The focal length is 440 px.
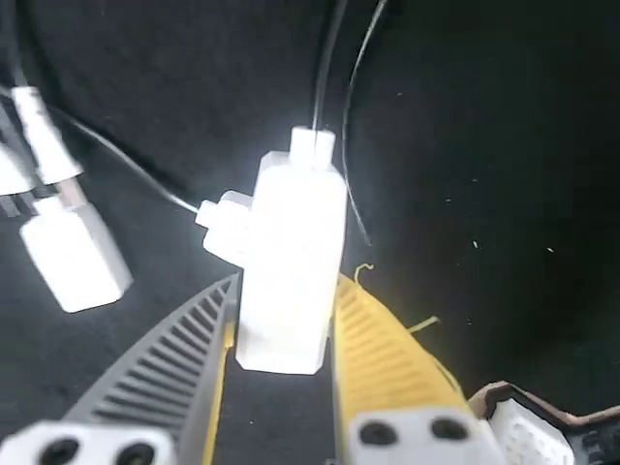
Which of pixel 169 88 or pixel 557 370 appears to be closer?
pixel 169 88

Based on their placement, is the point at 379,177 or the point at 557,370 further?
the point at 557,370

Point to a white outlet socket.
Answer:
[292,263]

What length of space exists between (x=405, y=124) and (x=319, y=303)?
0.119 m

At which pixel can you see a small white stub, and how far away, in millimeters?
(221, 212), 188 millimeters

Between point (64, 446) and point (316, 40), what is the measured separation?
0.564 feet

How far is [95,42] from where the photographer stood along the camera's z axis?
0.627 feet

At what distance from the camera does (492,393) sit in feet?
0.853

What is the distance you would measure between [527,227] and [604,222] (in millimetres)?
37

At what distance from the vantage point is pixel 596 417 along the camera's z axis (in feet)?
0.855

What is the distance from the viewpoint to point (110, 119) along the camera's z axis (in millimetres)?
205

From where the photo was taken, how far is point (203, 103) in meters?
0.201

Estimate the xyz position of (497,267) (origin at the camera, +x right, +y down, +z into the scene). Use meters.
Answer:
(0.103, 0.021, 0.230)

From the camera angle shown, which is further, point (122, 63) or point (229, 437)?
point (229, 437)

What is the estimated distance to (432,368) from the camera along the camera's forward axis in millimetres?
92

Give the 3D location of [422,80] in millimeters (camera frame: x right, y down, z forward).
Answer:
(55, -65, 196)

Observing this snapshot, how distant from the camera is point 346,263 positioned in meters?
0.232

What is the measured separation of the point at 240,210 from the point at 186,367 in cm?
10.6

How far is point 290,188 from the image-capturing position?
113 millimetres
